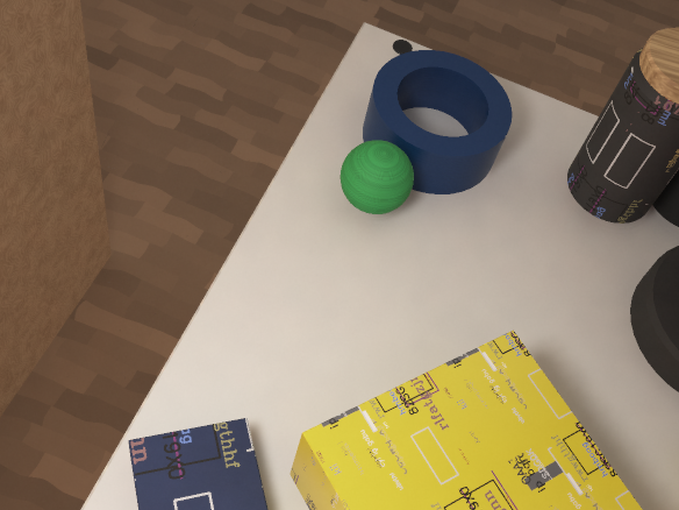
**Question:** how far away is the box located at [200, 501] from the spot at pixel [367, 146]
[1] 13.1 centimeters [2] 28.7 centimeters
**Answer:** [2] 28.7 centimeters

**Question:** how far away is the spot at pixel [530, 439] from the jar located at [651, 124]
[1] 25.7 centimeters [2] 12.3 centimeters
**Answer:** [1] 25.7 centimeters

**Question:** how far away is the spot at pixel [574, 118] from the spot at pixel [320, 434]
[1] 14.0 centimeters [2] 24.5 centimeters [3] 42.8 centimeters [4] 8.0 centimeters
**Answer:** [3] 42.8 centimeters

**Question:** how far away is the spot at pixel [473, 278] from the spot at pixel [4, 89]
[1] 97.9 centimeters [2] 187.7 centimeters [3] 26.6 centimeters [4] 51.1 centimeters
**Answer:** [4] 51.1 centimeters

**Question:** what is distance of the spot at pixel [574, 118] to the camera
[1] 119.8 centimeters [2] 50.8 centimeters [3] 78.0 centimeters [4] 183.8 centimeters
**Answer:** [3] 78.0 centimeters

